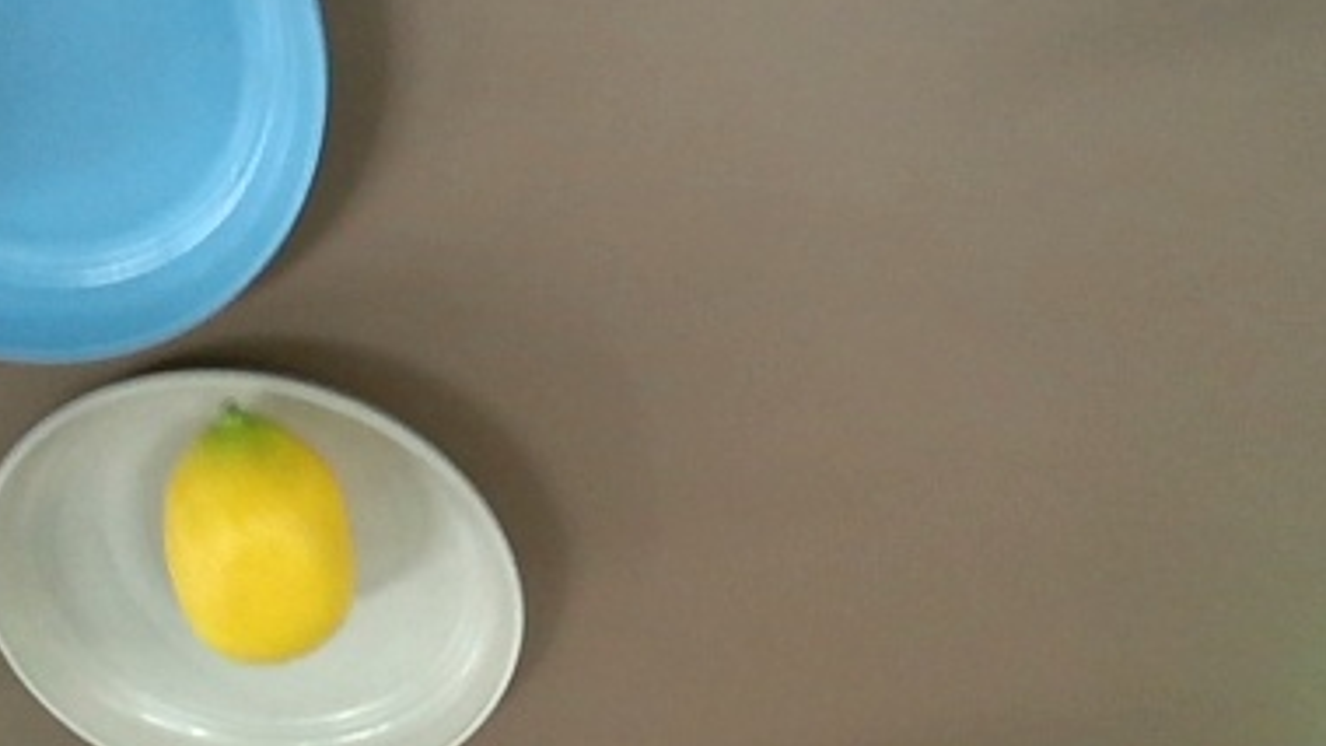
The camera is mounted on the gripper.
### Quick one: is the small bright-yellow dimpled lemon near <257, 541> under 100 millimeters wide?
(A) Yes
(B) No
(A) Yes

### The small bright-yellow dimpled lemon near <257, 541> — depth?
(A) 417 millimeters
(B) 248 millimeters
(A) 417 millimeters

